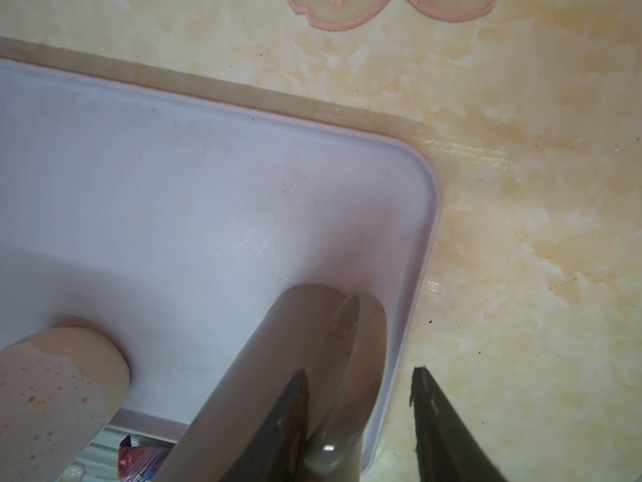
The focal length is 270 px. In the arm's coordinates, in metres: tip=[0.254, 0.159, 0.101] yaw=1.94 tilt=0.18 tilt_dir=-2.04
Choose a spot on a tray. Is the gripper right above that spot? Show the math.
Tray: at (157, 208)
Where the gripper would land: (357, 384)
Error right in the picture ≈ -0.145 m
Error up in the picture ≈ 0.033 m
Picture right, in the arm's axes = (cos(yaw), sin(yaw)) = (cos(1.94), sin(1.94)) = (-0.361, 0.933)
Picture up, in the arm's axes = (-sin(yaw), cos(yaw)) = (-0.933, -0.361)
Move = error right × picture right + error up × picture up = -0.145 × (-0.361, 0.933) + 0.033 × (-0.933, -0.361) = (0.022, -0.147) m
Goal = tip + move = (0.254, 0.159) + (0.022, -0.147) = (0.276, 0.012) m
Length of the move = √(0.022² + (-0.147)²) = 0.149 m
Lined up (within 0.02 m)? 0.149 ≥ 0.02, so no
